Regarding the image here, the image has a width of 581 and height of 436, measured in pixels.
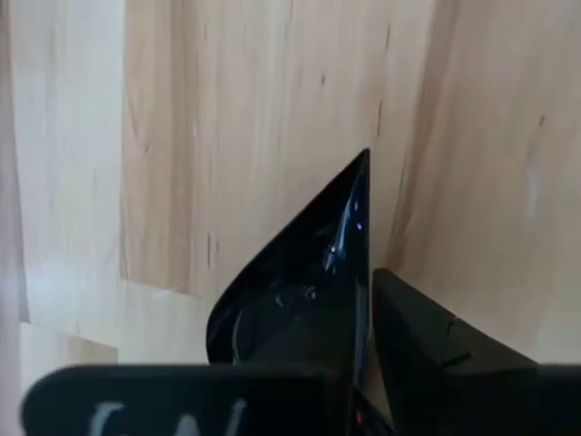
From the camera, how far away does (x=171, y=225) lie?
134mm

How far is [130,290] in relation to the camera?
0.473 feet

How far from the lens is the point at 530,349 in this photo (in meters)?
0.107

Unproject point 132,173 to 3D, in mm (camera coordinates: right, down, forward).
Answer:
(-52, -15, 135)

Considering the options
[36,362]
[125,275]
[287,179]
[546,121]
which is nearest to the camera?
[546,121]

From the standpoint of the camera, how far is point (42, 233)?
0.495 ft

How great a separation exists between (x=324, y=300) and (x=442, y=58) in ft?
0.231

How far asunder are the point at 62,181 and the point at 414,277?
0.406 ft

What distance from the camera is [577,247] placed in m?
0.099

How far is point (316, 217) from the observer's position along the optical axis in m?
0.105

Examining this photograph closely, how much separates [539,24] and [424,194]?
0.167 feet

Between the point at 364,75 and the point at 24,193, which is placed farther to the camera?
the point at 24,193

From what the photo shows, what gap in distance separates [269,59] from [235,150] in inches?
1.12

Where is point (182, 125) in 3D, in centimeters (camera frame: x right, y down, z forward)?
(-3.3, -2.9, 12.7)

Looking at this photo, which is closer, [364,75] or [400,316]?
[400,316]

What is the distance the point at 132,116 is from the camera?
13.1 cm

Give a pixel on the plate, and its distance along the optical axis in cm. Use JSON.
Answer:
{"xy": [300, 291], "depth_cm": 11.0}

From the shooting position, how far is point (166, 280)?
0.139 meters
